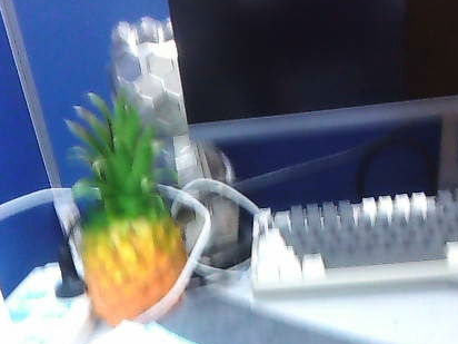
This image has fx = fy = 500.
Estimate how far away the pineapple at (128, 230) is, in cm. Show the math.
Actual size ≈ 19.1 cm
Edge pixels: (107, 105), (143, 311)
Apparent size = √((143 - 107)² + (311 - 105)²) = 209 px
Depth = focal length · actual size / apparent size = 500 · 19.1 / 209 = 45.7 cm
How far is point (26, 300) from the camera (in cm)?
53.1
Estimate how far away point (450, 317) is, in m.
0.469
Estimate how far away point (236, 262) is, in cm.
58.0
